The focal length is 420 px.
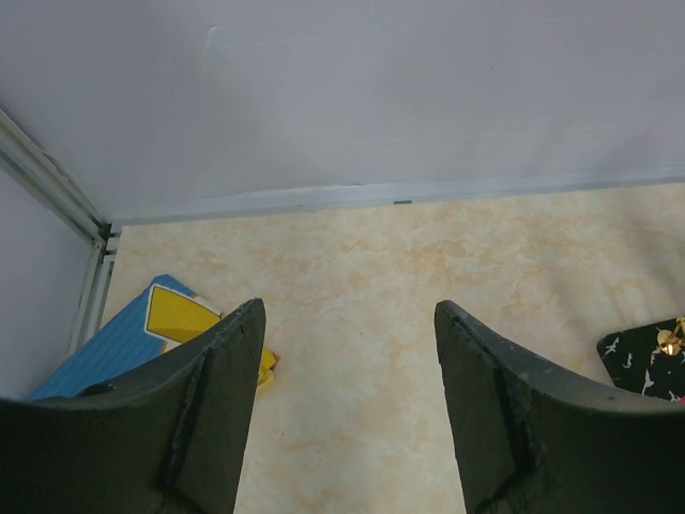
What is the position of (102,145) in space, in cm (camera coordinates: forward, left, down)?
(51.1, 30.3, -13.9)

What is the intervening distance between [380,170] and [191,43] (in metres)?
0.28

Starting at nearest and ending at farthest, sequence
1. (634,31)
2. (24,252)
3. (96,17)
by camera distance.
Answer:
(96,17) < (634,31) < (24,252)

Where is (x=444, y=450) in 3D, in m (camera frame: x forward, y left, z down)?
(0.441, -0.103, 0.204)

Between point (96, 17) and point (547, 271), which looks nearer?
point (96, 17)

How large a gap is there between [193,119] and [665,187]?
65.5cm

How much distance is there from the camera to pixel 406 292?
0.53 meters

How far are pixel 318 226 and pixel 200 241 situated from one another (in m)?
0.17

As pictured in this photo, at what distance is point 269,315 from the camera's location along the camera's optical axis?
0.52 m

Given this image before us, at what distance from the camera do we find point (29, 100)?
0.45 metres

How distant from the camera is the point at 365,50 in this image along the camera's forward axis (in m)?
0.43

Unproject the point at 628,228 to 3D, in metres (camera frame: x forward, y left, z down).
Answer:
(0.568, -0.386, -0.040)

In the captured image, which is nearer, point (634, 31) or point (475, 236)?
point (634, 31)

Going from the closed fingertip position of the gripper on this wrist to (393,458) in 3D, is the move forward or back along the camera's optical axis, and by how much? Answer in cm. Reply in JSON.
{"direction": "forward", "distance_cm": 29.0}

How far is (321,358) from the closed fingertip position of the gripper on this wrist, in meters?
0.36

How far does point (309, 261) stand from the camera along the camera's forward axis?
21.99 inches

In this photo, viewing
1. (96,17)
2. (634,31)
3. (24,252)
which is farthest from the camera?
(24,252)

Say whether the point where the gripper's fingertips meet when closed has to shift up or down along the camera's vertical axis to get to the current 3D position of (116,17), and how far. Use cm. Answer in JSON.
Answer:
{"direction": "up", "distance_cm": 24.0}

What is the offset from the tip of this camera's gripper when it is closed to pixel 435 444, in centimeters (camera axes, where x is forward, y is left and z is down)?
(29.5, -9.2, 18.1)

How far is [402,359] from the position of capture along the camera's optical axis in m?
0.49

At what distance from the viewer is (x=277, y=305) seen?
0.53m

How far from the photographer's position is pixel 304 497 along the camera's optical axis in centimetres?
42.4

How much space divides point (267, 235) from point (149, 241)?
0.17 meters

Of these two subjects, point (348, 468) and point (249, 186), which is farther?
point (249, 186)

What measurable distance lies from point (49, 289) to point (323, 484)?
42.1cm

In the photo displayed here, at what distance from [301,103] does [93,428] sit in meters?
0.47

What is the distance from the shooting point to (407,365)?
48.6 cm
